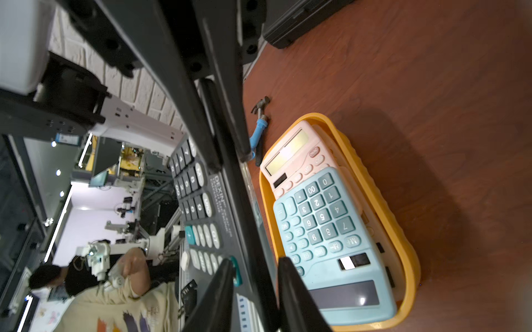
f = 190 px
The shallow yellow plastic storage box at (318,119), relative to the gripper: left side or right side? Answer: For the shallow yellow plastic storage box at (318,119), it's right.
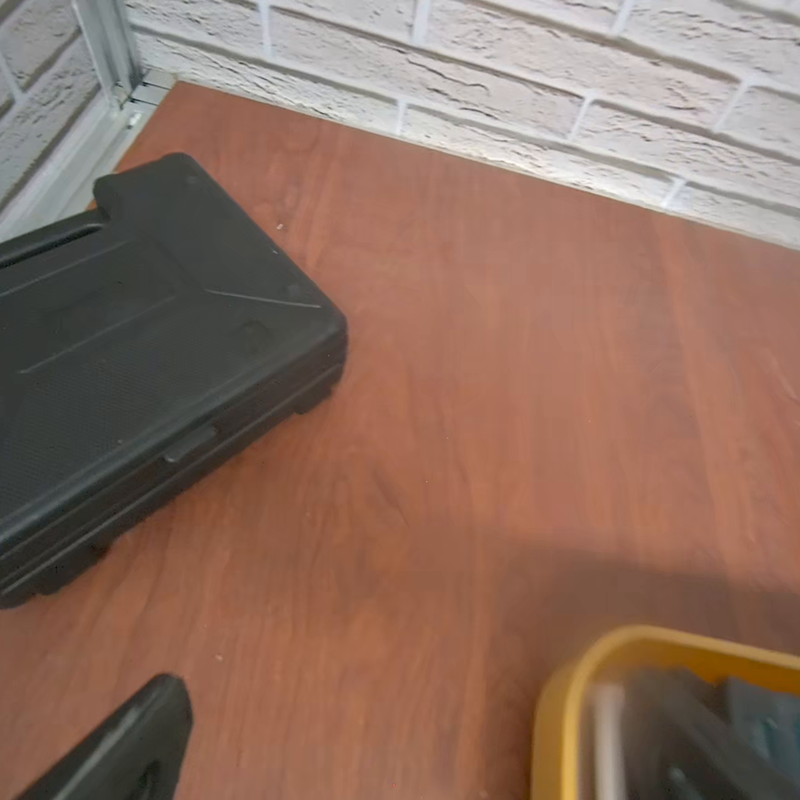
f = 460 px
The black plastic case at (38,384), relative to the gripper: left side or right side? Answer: For the black plastic case at (38,384), it's left.
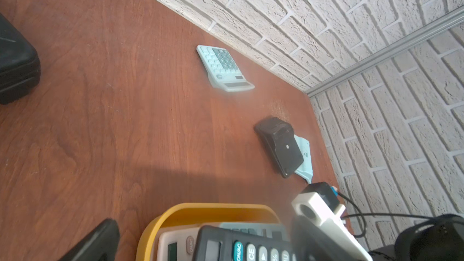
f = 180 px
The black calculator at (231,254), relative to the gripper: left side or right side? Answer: For the black calculator at (231,254), it's right.
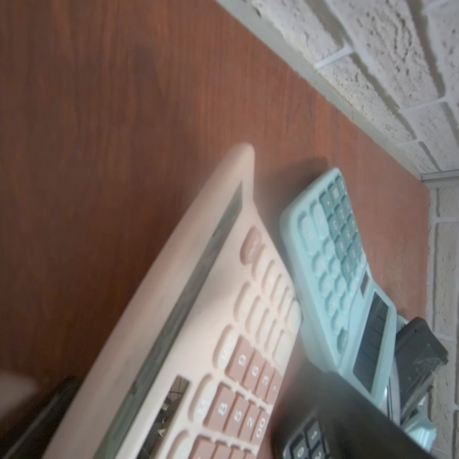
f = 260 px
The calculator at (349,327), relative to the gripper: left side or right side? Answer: For the calculator at (349,327), it's right.
